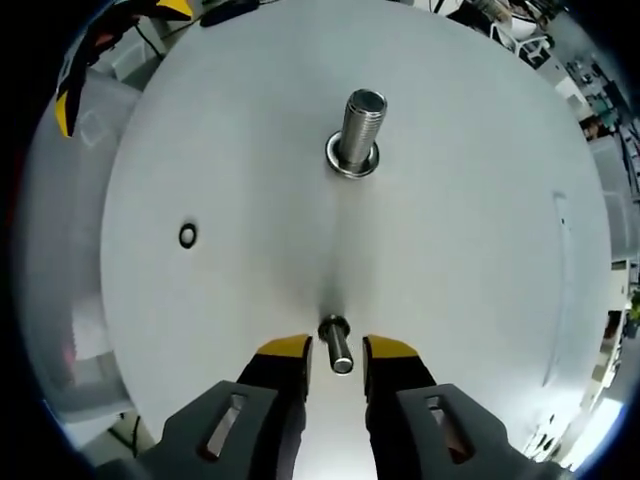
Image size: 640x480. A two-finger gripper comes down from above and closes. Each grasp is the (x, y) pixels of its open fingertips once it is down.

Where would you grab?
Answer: [[322, 127], [391, 146]]

